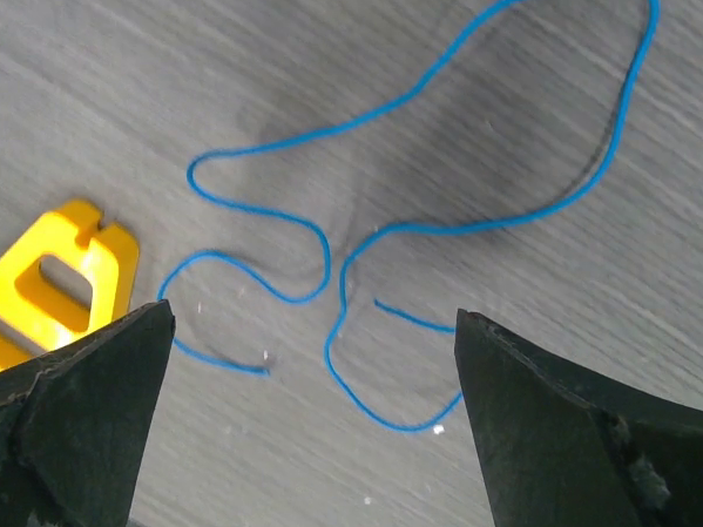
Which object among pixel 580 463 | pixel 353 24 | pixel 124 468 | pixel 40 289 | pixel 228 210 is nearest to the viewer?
pixel 580 463

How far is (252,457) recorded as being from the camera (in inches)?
9.89

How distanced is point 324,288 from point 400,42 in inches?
3.60

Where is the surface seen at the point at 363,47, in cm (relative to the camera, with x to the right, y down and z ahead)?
(0.3, -6.6, 15.5)

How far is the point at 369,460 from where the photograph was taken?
237 millimetres

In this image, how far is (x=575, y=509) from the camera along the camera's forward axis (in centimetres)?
8.3

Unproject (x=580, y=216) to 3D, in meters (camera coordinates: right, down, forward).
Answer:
(0.073, -0.015, 0.167)

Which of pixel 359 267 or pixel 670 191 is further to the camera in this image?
pixel 359 267

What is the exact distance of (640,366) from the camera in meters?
0.189

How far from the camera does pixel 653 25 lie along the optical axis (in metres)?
0.140

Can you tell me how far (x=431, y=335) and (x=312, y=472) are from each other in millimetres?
103

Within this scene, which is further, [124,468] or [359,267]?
[359,267]

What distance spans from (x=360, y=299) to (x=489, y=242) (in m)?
0.053

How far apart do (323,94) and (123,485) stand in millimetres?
125

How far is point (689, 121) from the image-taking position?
0.149 meters

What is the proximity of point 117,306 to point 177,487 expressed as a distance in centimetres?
12.8

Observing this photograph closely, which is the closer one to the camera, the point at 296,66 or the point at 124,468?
the point at 124,468

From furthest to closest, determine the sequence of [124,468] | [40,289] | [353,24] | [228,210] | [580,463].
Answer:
[40,289] → [228,210] → [353,24] → [124,468] → [580,463]

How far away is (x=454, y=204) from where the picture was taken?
0.566 ft

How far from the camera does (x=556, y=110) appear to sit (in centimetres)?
15.4

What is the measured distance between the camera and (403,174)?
17.1 cm

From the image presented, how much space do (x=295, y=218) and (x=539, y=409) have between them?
4.50 inches

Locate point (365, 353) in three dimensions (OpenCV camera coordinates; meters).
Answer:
(0.005, 0.037, 0.209)
